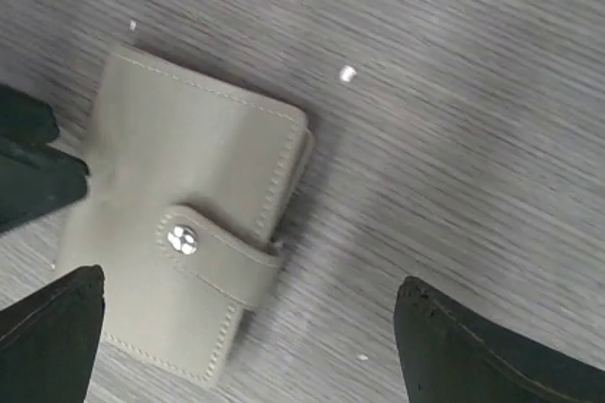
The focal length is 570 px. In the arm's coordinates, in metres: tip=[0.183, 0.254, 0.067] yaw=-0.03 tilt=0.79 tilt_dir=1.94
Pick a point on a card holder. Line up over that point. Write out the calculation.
Card holder: pixel (194, 158)
Going straight down, the gripper lands at: (301, 248)
Gap right in the picture: about -0.030 m
Gap up in the picture: about 0.031 m
Picture right, in the arm's axes = (cos(yaw), sin(yaw)) = (cos(-0.03), sin(-0.03)) = (1.000, -0.030)
Picture up, in the arm's axes = (-sin(yaw), cos(yaw)) = (0.030, 1.000)
Move = gap right * picture right + gap up * picture up = -0.030 * (1.000, -0.030) + 0.031 * (0.030, 1.000) = (-0.029, 0.032) m
Goal = tip + move = (0.183, 0.254) + (-0.029, 0.032) = (0.154, 0.286) m
Distance to move = sqrt((-0.029)^2 + 0.032^2) = 0.043 m
Lined up before moving (within 0.02 m)? 0.043 >= 0.02, so no
